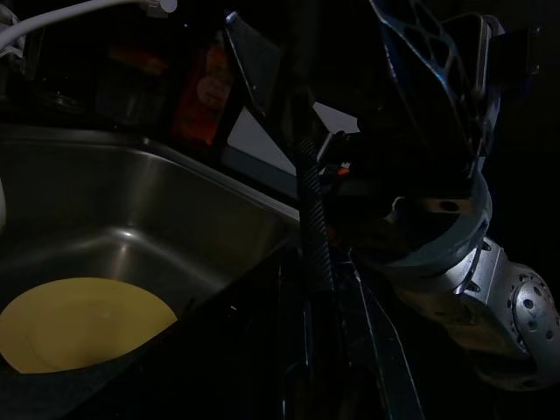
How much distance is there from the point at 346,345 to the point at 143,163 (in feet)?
2.014

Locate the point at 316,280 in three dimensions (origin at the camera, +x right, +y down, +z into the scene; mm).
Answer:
(7, 16, 79)

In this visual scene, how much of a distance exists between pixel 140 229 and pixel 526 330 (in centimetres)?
60.5

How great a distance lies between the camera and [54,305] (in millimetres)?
442

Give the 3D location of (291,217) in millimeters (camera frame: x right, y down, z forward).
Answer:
(13, 16, 573)

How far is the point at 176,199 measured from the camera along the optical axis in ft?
2.059

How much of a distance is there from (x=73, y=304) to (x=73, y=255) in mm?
134

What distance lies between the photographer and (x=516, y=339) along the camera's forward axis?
21.6cm

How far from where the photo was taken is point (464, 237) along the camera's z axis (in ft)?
0.532

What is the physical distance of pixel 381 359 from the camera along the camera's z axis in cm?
6.3

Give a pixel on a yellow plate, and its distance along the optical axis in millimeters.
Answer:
[79,325], 437 millimeters

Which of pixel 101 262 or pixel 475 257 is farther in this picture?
pixel 101 262

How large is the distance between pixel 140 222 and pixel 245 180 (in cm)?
21.4

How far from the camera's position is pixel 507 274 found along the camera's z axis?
215 mm

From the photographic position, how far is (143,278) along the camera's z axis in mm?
592

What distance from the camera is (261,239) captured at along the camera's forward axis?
604 millimetres

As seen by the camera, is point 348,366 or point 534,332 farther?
point 534,332

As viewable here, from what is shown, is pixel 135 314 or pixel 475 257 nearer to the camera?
pixel 475 257
